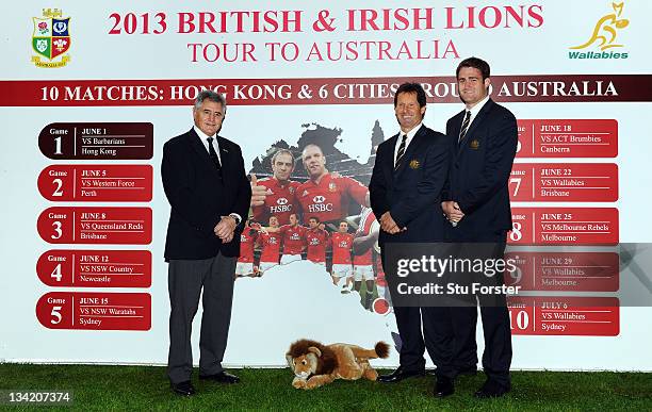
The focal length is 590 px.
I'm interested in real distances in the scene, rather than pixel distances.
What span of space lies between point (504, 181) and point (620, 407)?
1.23 meters

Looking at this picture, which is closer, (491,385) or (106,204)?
(491,385)

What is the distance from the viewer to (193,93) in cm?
352

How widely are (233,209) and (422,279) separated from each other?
112 centimetres

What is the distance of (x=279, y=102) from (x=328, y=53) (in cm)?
41

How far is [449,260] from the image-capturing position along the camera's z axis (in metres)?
3.21

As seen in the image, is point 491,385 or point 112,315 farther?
point 112,315

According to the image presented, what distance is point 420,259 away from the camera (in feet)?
10.5

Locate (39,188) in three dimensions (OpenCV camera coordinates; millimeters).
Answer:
(-1753, -104, 3592)

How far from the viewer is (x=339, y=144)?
3.46m

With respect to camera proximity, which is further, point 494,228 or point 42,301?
point 42,301

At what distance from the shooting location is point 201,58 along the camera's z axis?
11.6ft

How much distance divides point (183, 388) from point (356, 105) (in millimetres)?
1833

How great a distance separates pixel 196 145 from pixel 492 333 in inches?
72.2

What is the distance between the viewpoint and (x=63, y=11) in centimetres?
359

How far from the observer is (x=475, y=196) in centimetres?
300

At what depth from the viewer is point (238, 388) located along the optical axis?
124 inches

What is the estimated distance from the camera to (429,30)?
3414 mm

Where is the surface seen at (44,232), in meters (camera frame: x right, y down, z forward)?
(-1.72, 0.16, 3.58)

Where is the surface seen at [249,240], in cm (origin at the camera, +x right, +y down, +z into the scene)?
(-45, 20, 349)

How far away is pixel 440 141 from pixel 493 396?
1354mm
